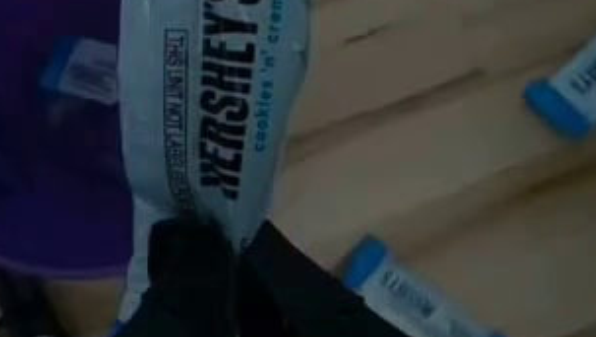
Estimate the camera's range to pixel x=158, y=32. 9.2 cm
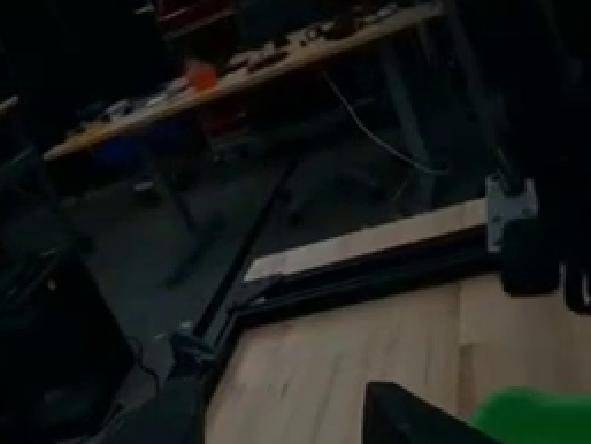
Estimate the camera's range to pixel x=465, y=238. 80.5 cm
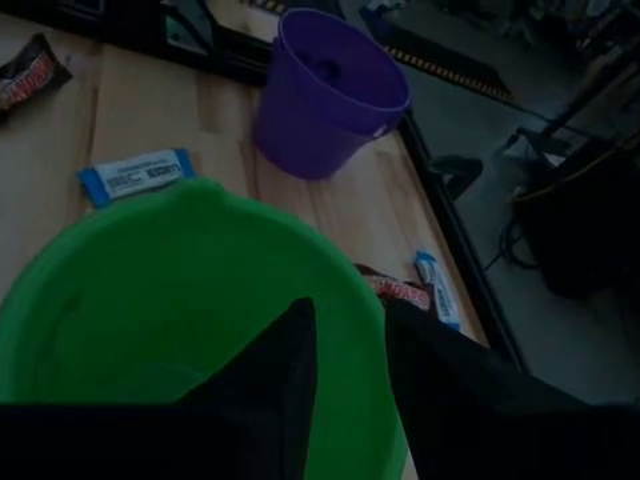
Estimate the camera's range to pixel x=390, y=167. 56.2 cm
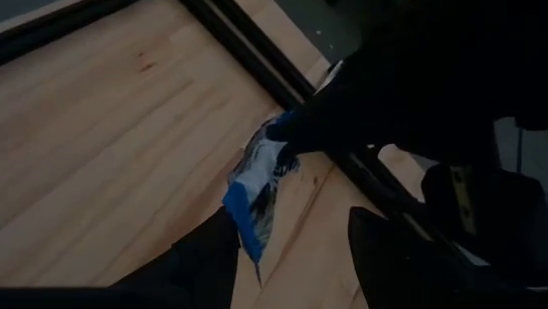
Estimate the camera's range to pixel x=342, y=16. 243.4 cm
